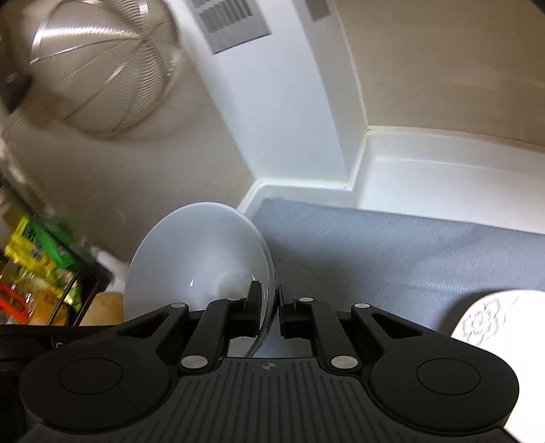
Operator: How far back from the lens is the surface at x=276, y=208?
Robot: 382 millimeters
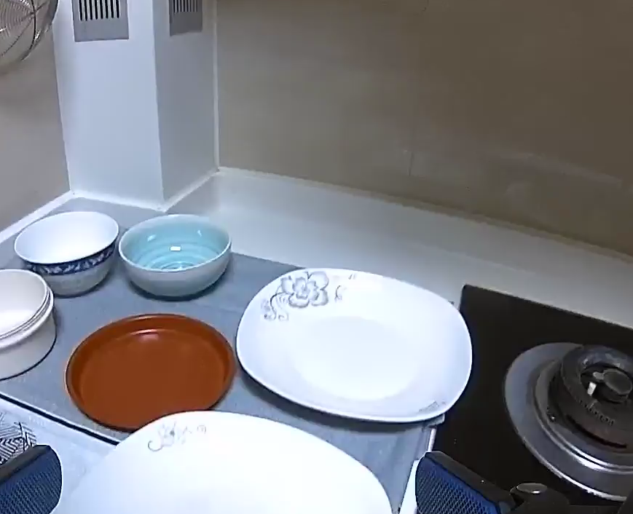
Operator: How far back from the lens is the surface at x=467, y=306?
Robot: 582 millimeters
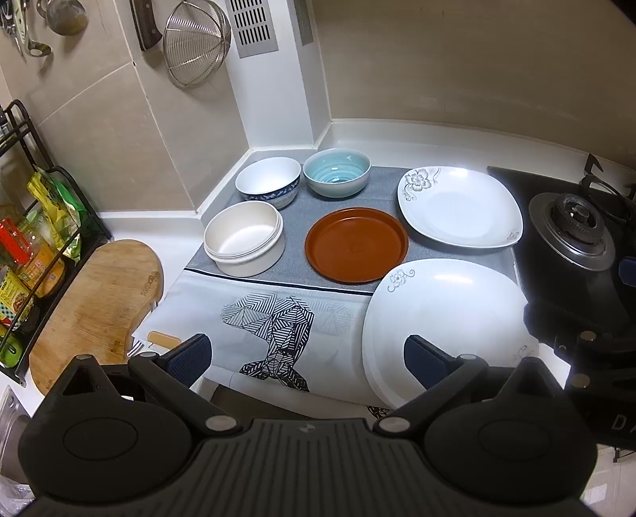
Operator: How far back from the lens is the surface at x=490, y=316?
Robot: 298 millimeters
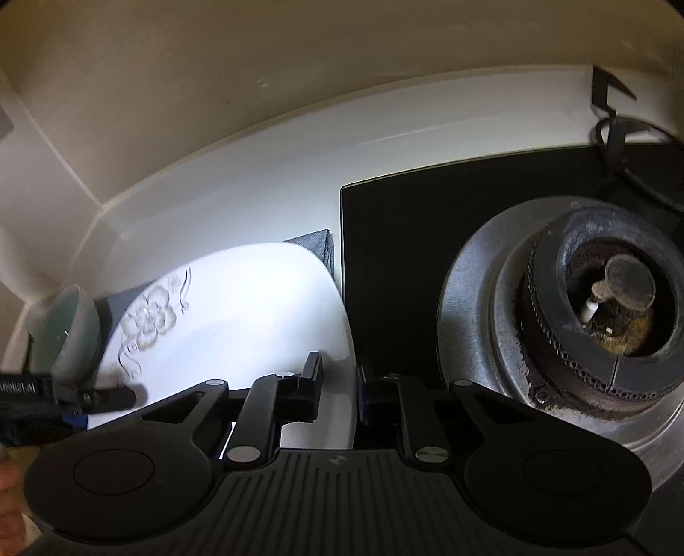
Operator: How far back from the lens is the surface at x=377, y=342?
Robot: 174 millimeters
